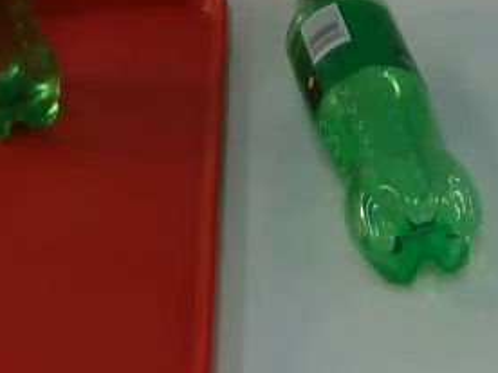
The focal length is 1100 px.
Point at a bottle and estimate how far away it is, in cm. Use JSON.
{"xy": [410, 195], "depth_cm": 48.7}
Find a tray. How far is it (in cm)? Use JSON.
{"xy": [29, 276], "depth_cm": 52.8}
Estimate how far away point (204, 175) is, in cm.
56.5
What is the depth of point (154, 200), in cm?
55.9
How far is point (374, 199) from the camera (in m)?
0.493
